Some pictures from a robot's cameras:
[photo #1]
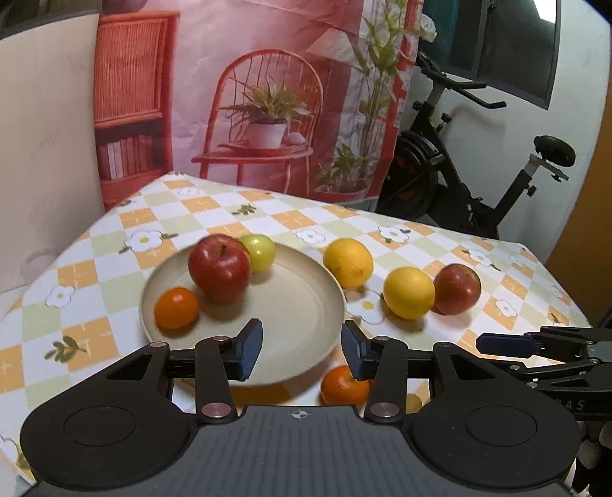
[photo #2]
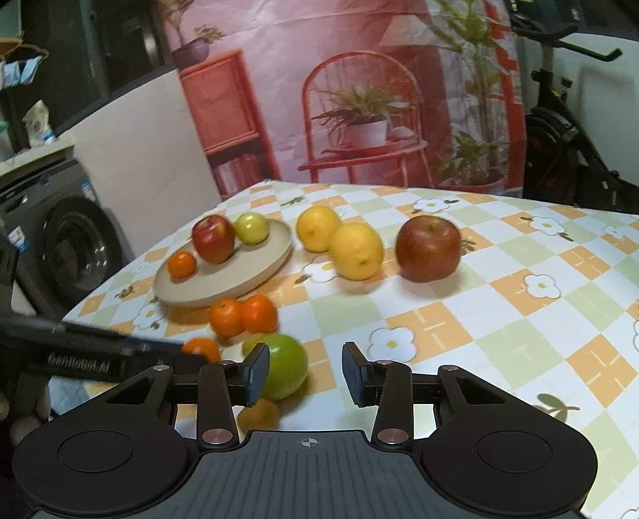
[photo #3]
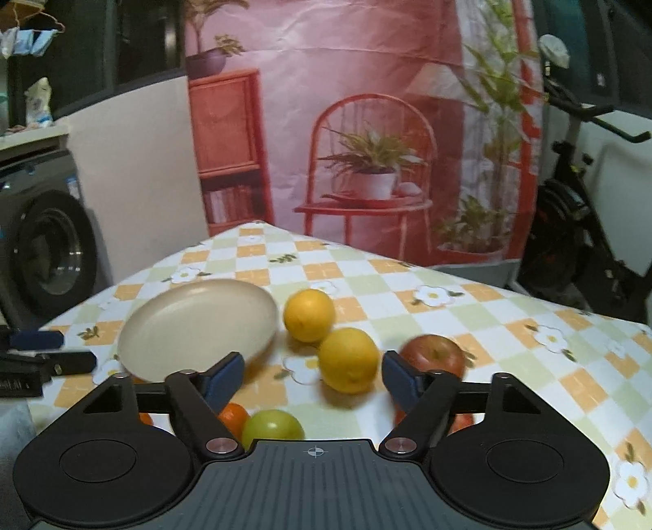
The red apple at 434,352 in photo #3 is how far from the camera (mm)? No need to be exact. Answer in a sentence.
The red apple at 434,352 in photo #3 has a depth from the camera of 228 mm.

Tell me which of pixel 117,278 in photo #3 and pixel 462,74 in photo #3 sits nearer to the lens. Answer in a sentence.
For pixel 117,278 in photo #3 versus pixel 462,74 in photo #3, closer to the camera is pixel 462,74 in photo #3.

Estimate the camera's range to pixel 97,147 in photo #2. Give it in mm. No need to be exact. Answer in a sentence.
The scene depth at pixel 97,147 in photo #2 is 1011 mm.

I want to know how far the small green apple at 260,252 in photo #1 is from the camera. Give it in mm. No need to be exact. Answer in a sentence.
The scene depth at the small green apple at 260,252 in photo #1 is 305 mm.

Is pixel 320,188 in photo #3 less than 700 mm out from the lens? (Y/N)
N.

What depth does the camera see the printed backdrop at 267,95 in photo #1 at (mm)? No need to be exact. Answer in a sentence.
From the look of it, the printed backdrop at 267,95 in photo #1 is 783 mm from the camera.

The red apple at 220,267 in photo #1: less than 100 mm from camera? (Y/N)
N.

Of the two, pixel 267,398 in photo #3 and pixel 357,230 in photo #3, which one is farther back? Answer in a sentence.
Comparing pixel 357,230 in photo #3 and pixel 267,398 in photo #3, the more distant object is pixel 357,230 in photo #3.

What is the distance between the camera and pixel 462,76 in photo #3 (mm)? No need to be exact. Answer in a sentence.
The z-distance from the camera to pixel 462,76 in photo #3 is 728 mm.

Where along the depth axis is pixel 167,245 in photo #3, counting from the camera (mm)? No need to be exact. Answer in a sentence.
The camera is separated from pixel 167,245 in photo #3 by 1209 mm.

